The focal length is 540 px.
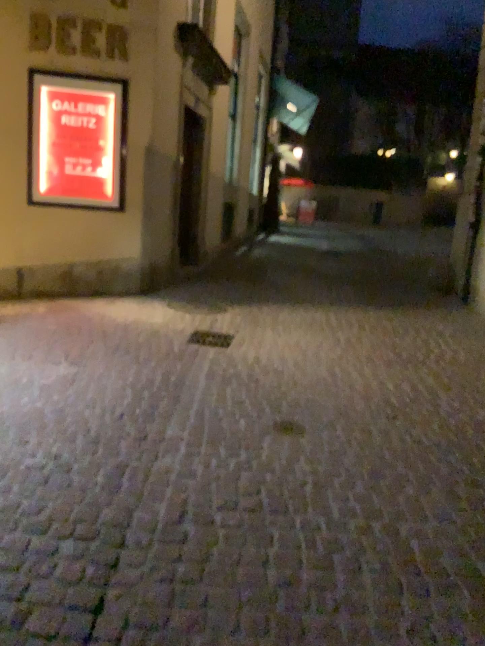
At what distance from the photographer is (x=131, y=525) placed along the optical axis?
83.8 inches

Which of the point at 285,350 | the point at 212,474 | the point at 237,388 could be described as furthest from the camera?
the point at 285,350

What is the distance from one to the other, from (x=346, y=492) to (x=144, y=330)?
288 cm

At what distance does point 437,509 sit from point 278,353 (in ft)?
7.73

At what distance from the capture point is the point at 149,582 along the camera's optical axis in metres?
1.84

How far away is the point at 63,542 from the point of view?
6.49ft

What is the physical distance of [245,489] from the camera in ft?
8.00

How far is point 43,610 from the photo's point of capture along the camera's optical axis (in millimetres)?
1665

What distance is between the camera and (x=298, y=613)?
1.74 m

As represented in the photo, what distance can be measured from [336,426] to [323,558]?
48.5 inches

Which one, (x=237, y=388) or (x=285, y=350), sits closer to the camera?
(x=237, y=388)

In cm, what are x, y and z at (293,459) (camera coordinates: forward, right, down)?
(275, 26, 72)

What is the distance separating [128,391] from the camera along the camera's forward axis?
11.4 feet

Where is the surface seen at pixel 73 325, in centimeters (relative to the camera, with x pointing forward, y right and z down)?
(482, -149, 9)

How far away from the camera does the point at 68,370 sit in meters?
3.70

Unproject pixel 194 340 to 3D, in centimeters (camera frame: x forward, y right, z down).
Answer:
(478, -41, 22)

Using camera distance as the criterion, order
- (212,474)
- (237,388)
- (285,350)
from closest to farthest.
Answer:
(212,474) < (237,388) < (285,350)

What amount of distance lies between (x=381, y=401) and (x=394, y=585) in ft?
6.03

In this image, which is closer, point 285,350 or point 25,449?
point 25,449

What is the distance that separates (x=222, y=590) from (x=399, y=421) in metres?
1.83

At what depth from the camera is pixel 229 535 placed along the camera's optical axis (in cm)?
211

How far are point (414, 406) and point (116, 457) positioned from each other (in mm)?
1980
